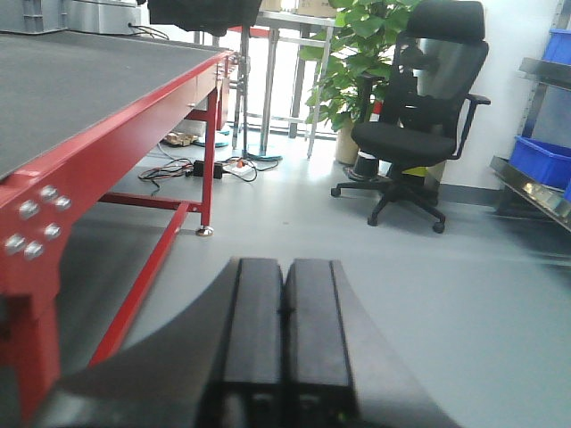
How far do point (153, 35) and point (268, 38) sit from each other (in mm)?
854

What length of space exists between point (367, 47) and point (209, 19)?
3.550ft

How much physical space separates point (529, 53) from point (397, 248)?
49.57 inches

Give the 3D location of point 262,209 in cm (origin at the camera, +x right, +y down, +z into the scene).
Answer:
(-6.4, 8.0, 226.2)

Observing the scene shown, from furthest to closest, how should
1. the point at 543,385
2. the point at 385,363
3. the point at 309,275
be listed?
the point at 543,385, the point at 309,275, the point at 385,363

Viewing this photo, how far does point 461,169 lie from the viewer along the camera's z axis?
255.0 cm

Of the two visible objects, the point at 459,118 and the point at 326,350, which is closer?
the point at 326,350

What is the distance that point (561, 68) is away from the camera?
1.977 metres

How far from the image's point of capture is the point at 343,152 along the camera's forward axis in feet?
9.714

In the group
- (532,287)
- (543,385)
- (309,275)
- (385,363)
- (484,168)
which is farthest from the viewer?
(484,168)

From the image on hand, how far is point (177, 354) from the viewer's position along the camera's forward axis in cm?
7.7

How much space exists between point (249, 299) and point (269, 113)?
110.41 inches

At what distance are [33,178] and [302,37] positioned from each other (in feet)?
9.324

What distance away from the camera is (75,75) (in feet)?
3.098

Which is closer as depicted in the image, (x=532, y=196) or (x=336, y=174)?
(x=532, y=196)

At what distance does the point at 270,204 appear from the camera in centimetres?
233.0

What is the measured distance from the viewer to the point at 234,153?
293.2 cm

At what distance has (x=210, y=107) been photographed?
1.743 m

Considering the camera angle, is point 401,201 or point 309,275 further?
point 401,201

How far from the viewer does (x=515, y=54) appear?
7.584 feet

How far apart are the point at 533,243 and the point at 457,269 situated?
1.992ft

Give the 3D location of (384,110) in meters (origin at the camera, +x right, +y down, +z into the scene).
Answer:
(0.612, -0.475, 2.481)

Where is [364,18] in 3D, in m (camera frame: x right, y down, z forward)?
(0.523, -1.033, 2.595)
